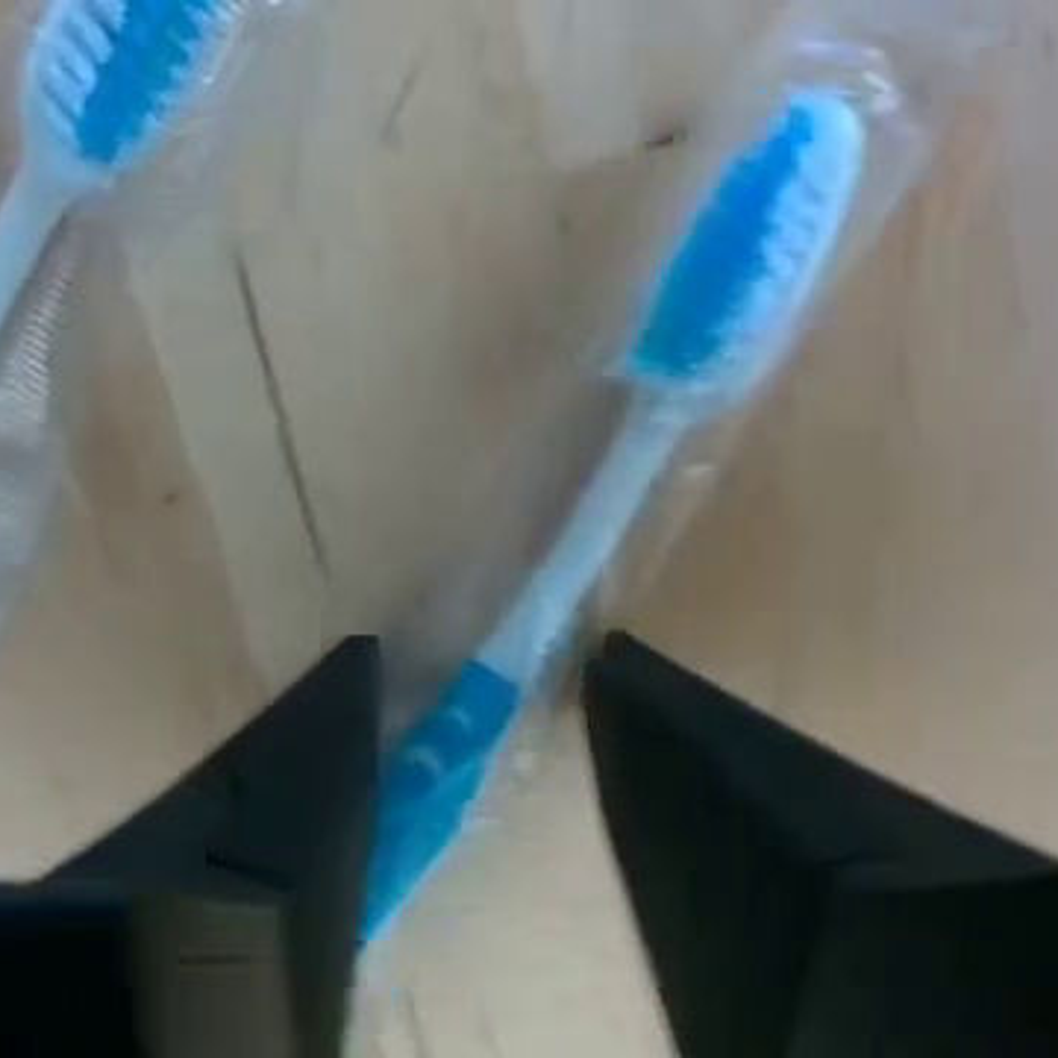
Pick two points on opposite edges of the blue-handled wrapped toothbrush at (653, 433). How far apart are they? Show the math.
Physical span ≈ 9.3 cm
Edge pixels: (382, 927), (839, 95)
Span in the image = √((839 − 382)² + (927 − 95)²) = 949 px
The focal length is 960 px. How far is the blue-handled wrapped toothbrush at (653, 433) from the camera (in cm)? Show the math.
Distance from the camera = focal length × physical span ÷ span in the image = 960 × 9.3 ÷ 949 = 9.4 cm
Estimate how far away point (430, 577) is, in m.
0.09
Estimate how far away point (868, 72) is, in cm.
8.5
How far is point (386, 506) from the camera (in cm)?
9.2
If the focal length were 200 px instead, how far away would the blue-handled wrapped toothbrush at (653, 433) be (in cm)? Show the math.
Distance from the camera = focal length × physical span ÷ span in the image = 200 × 9.3 ÷ 949 = 2.0 cm
